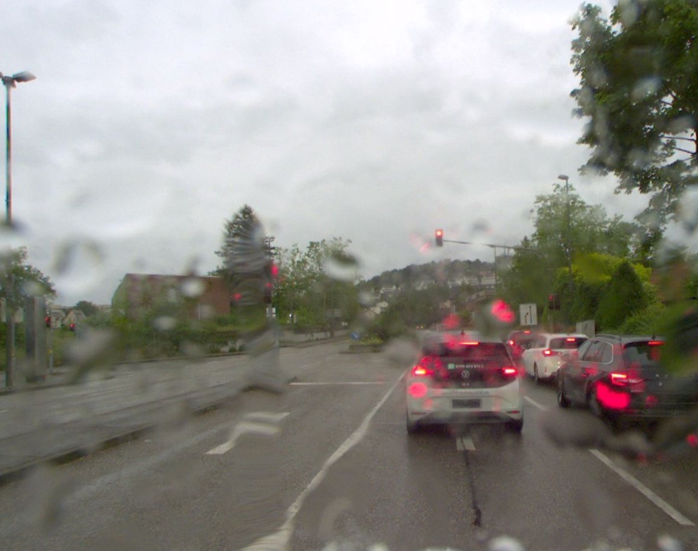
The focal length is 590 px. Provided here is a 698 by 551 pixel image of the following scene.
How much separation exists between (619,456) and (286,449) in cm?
431

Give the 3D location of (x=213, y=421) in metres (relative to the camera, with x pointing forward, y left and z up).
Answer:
(10.76, 2.33, -2.59)

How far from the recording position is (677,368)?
7.14 m

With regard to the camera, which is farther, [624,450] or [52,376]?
[52,376]

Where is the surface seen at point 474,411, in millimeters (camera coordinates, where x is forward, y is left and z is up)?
(8064, -1820, -1918)

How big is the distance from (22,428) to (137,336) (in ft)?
123

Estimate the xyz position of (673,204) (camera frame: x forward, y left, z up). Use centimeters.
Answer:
(1615, -951, 209)

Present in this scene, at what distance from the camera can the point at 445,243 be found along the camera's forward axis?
31.6 metres

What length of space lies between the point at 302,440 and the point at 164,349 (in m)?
38.9

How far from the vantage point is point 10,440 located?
28.1 ft

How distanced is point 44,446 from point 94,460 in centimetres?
79

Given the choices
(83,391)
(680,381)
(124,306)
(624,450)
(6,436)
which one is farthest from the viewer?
(124,306)

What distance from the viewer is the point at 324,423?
9928 mm

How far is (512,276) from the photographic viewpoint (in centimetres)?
5766

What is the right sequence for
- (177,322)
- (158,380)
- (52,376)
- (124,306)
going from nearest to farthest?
1. (158,380)
2. (52,376)
3. (177,322)
4. (124,306)

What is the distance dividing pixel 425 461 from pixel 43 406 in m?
10.3

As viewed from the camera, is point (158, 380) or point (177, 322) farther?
point (177, 322)

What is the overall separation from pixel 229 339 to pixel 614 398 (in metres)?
43.9

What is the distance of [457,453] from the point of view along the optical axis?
7902 millimetres

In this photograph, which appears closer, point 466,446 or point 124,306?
point 466,446

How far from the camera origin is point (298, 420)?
411 inches

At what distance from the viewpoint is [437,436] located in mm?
8129

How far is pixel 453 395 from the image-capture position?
26.7 ft
